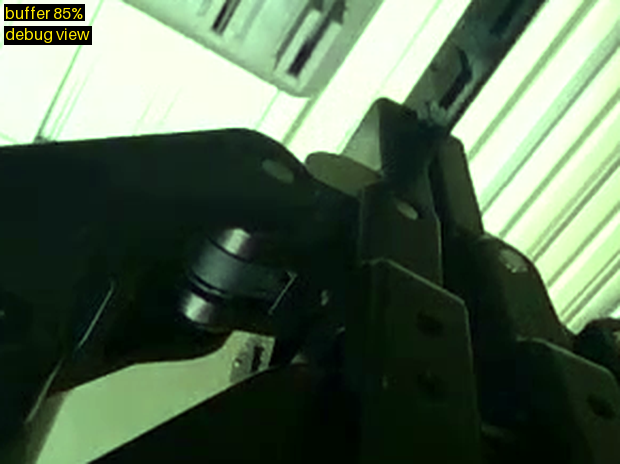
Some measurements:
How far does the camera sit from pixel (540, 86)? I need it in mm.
around 376 mm
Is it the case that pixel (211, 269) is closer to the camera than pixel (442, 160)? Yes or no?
yes
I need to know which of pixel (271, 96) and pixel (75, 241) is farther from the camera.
pixel (271, 96)
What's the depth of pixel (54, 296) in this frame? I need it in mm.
around 79 mm
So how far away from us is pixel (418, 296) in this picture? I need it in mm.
around 94 mm
